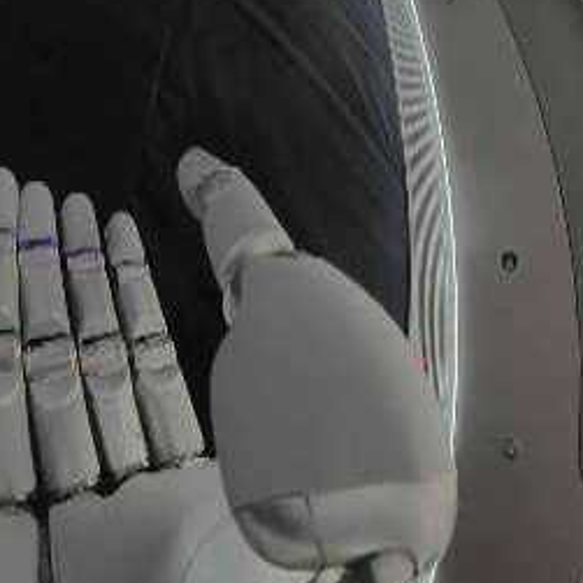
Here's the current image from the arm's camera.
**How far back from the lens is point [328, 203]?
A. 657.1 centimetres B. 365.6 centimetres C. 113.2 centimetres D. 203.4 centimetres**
C

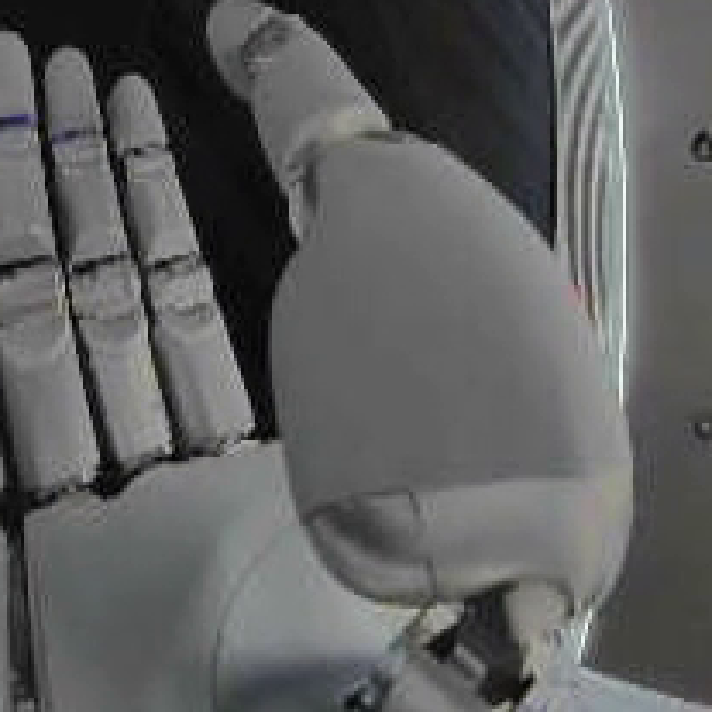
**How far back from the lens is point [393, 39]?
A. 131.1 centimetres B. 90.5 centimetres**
B

